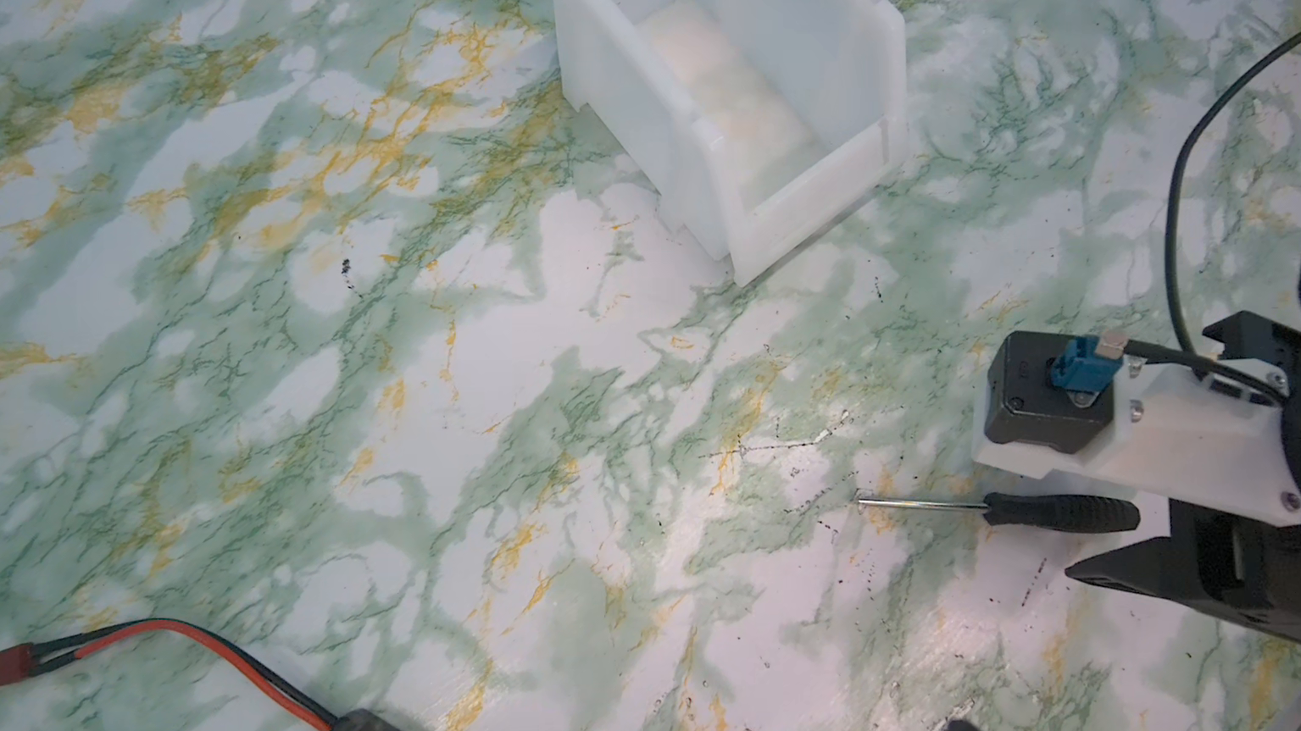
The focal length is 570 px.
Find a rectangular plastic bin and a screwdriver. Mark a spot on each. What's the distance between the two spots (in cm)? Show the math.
Rectangular plastic bin: at (731, 60), depth ≈ 34.6 cm
Screwdriver: at (1086, 515), depth ≈ 28.2 cm
Difference in the image plane ≈ 30.0 cm
Depth difference = 34.6 - 28.2 = 6.4 cm
Total distance = √(difference in the image plane² + depth difference²) = √(30.0² + 6.4²) = 30.7 cm
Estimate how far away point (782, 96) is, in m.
0.343
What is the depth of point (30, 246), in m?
0.280
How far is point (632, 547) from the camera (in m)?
0.274
